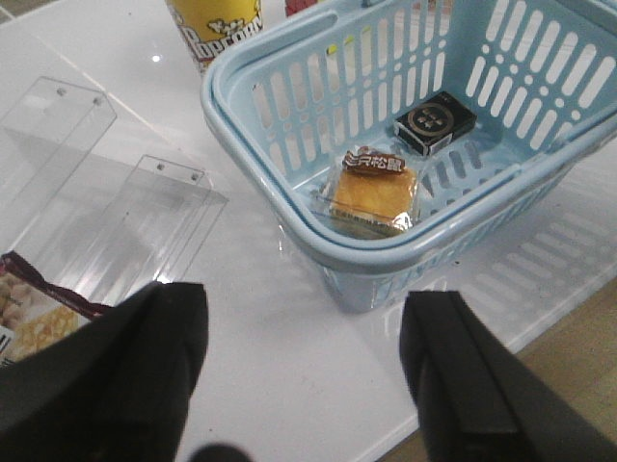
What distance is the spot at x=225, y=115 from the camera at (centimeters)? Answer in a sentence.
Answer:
Along the camera's viewing axis, the spot at x=225, y=115 is 33.9cm out.
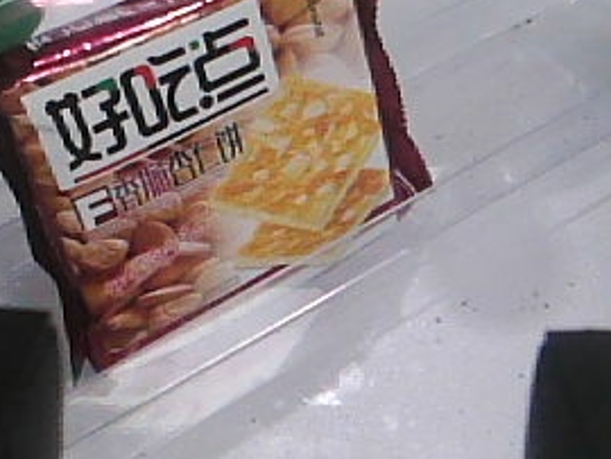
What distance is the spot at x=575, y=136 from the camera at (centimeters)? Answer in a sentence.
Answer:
Along the camera's viewing axis, the spot at x=575, y=136 is 47.0cm out.
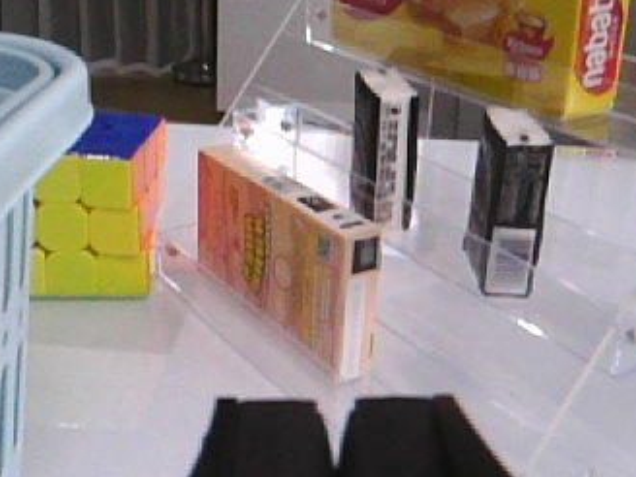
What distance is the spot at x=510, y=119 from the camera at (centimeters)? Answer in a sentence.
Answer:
Along the camera's viewing axis, the spot at x=510, y=119 is 43.8cm out.
